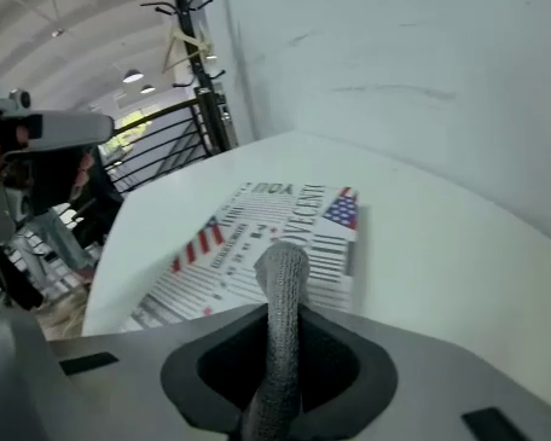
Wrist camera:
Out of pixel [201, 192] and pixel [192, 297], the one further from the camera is pixel [201, 192].
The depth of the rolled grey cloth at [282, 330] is 85 millimetres.
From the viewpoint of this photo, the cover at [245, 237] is 182 millimetres away.
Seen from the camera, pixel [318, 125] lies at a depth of 495 millimetres.
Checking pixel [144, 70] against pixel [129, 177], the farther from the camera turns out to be pixel [144, 70].
